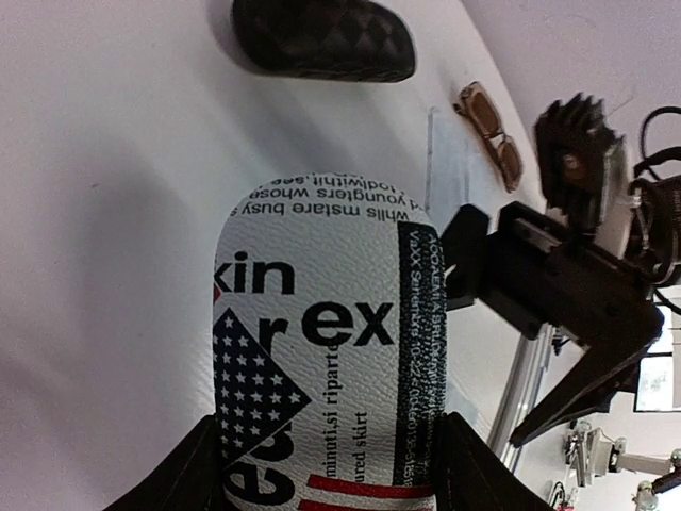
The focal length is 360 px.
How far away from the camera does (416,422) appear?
0.08m

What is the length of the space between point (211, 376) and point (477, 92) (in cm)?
37.4

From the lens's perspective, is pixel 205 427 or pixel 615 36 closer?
pixel 205 427

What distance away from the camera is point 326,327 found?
0.262 ft

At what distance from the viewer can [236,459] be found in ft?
0.25

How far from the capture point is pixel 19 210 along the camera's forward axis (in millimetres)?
106

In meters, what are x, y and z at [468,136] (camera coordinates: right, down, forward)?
(0.152, -0.124, 0.368)

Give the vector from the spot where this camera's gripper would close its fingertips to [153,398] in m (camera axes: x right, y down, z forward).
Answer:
(-0.076, 0.012, 0.042)

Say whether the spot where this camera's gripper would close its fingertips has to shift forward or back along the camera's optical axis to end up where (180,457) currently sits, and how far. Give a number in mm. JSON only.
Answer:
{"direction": "back", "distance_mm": 25}

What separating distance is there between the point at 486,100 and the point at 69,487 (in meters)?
0.47

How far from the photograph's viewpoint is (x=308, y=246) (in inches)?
3.26

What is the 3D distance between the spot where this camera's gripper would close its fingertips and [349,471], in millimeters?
18

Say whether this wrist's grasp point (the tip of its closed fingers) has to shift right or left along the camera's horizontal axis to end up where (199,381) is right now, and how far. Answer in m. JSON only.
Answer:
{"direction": "left", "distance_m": 0.059}

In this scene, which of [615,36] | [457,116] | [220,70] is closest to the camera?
[220,70]

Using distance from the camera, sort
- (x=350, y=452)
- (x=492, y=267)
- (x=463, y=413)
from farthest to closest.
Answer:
(x=463, y=413), (x=492, y=267), (x=350, y=452)

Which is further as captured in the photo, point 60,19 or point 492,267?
point 492,267

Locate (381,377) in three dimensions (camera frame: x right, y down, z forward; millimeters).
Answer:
(12, 30, 80)

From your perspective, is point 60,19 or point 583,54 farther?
point 583,54

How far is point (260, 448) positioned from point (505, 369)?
0.39 m

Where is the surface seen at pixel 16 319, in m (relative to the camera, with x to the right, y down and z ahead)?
(-0.121, 0.027, 0.101)

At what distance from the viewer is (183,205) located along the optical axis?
0.512 ft

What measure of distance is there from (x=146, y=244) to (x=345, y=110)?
6.28 inches

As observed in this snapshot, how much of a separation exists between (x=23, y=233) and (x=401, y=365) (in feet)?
0.47

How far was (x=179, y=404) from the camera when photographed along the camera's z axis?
0.468ft

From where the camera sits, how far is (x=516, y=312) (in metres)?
0.20

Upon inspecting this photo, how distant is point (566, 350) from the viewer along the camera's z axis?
58.9cm
